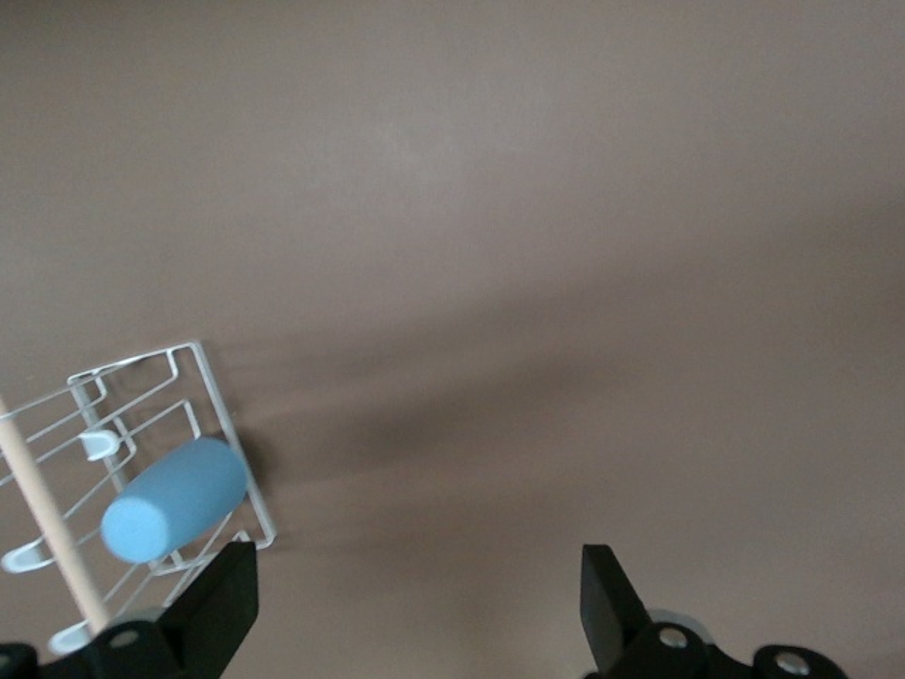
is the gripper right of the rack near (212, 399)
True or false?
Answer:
true
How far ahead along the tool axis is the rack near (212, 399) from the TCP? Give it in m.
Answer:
around 0.38 metres
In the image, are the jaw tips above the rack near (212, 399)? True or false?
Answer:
false
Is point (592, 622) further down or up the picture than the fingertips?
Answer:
down
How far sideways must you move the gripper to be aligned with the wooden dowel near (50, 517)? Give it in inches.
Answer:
11 inches to the left
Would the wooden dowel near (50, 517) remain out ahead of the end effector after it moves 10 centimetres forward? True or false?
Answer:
true
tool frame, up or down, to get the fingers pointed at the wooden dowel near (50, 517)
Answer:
down
